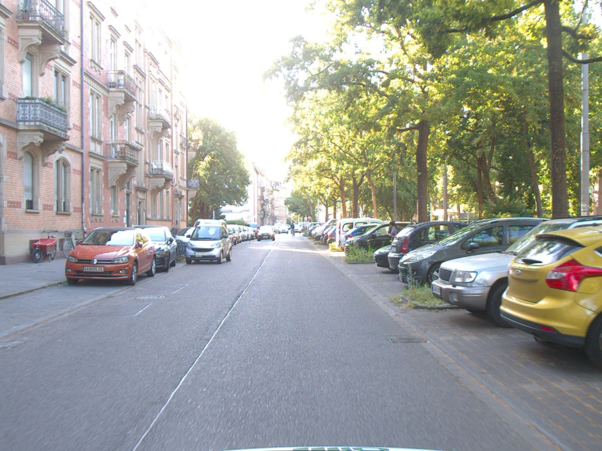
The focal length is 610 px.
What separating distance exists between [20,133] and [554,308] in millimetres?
20520

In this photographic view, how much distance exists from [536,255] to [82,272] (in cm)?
1196

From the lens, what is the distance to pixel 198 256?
81.1 ft

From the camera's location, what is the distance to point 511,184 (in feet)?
132

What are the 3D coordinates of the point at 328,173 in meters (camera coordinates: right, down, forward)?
(2.52, -4.56, 55.21)

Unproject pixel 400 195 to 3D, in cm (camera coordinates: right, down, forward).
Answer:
(1012, -294, 6147)

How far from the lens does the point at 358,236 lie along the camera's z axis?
2664 cm

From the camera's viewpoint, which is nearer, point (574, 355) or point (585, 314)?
point (585, 314)

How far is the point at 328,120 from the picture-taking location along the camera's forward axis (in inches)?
1431

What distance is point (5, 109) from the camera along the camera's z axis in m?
21.0

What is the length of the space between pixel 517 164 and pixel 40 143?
81.8 feet

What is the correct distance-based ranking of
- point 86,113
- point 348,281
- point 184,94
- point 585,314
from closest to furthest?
point 585,314, point 348,281, point 86,113, point 184,94

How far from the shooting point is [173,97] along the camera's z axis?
1991 inches

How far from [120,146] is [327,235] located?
1517 centimetres

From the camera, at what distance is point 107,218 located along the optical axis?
3254 centimetres

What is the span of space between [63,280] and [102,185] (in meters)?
16.2

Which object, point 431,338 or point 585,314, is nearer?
point 585,314

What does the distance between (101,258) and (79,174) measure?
46.2ft

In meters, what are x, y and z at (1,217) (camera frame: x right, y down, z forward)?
(-10.15, -0.26, 20.75)

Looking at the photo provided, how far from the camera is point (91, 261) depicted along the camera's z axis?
15.6 m

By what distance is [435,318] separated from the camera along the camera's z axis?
386 inches

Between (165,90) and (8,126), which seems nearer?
(8,126)

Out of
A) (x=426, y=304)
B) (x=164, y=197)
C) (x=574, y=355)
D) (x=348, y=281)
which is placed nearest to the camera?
(x=574, y=355)
